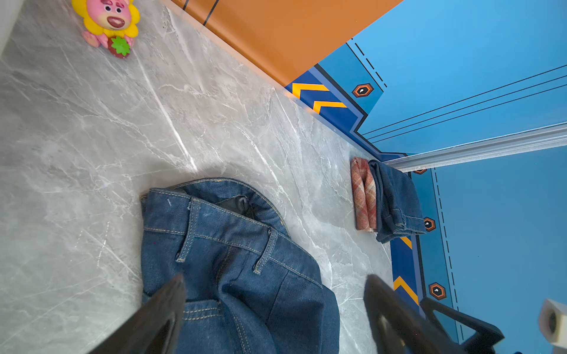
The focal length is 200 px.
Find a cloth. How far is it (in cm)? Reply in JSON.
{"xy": [260, 305], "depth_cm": 27.6}
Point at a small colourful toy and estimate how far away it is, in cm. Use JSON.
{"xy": [111, 17], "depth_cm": 20.3}
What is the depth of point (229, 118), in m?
0.335
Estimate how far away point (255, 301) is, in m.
0.276
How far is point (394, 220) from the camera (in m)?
0.537
